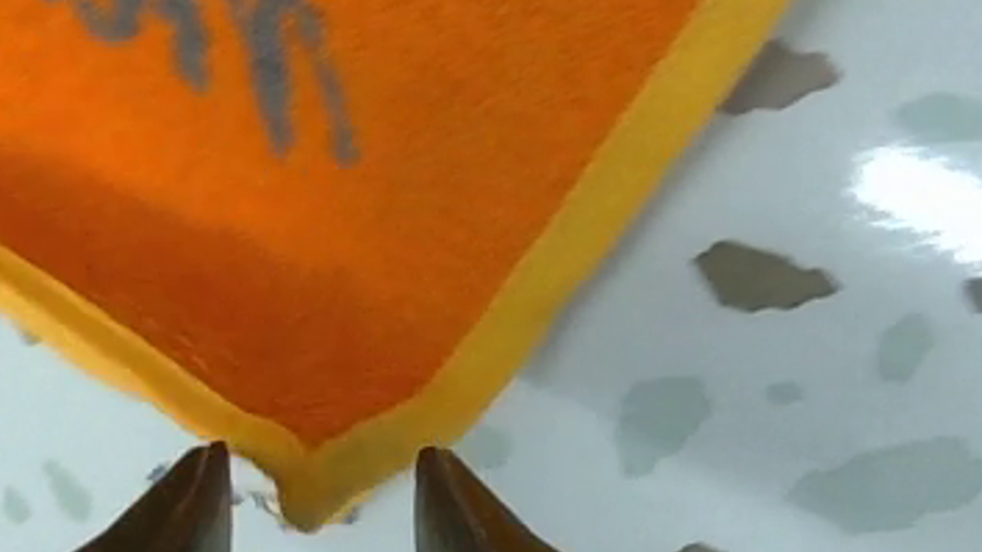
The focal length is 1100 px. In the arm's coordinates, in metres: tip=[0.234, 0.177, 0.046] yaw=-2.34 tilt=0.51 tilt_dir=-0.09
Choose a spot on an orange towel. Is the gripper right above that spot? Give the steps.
Orange towel: at (262, 18)
Spot straight below the gripper: (391, 358)
Offset right in the picture ≈ -0.020 m
Offset up in the picture ≈ 0.053 m
Picture right, in the arm's axes = (cos(yaw), sin(yaw)) = (cos(-2.34), sin(-2.34)) = (-0.696, -0.718)
Picture up, in the arm's axes = (-sin(yaw), cos(yaw)) = (0.718, -0.696)
Move = offset right × picture right + offset up × picture up = -0.020 × (-0.696, -0.718) + 0.053 × (0.718, -0.696) = (0.052, -0.023) m
New position = tip + move = (0.234, 0.177) + (0.052, -0.023) = (0.286, 0.154) m
Distance to move = √(0.052² + (-0.023)²) = 0.057 m
Lined up (within 0.02 m)? 0.057 ≥ 0.02, so no
